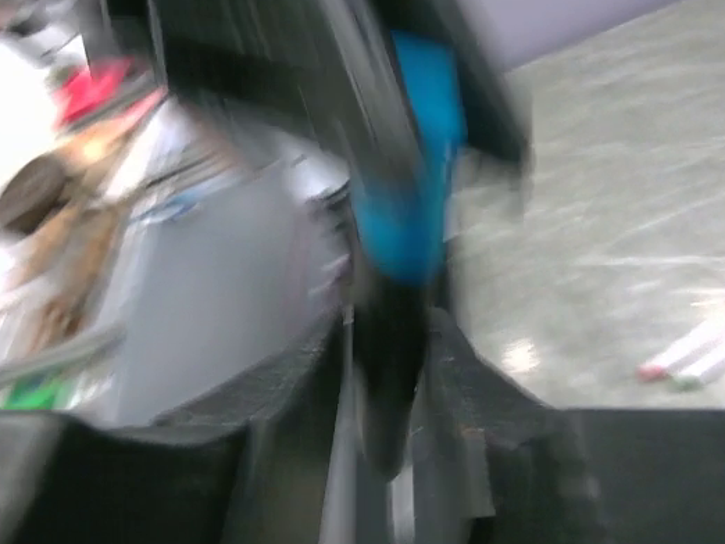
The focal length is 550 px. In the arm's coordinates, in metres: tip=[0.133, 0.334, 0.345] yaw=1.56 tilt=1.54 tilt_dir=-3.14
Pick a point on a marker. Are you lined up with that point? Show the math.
Marker: pixel (713, 329)
Spot straight below the gripper: (605, 537)
Error right in the picture ≈ 0.113 m
Error up in the picture ≈ 0.135 m
Picture right, in the arm's axes = (cos(yaw), sin(yaw)) = (cos(1.56), sin(1.56)) = (0.011, 1.000)
Picture up, in the arm's axes = (-sin(yaw), cos(yaw)) = (-1.000, 0.011)
Move = error right × picture right + error up × picture up = 0.113 × (0.011, 1.000) + 0.135 × (-1.000, 0.011) = (-0.134, 0.114) m
New position = tip + move = (0.133, 0.334) + (-0.134, 0.114) = (-0.001, 0.448) m
Distance to move = √((-0.134)² + 0.114²) = 0.176 m
Lined up (within 0.02 m)? 0.176 ≥ 0.02, so no
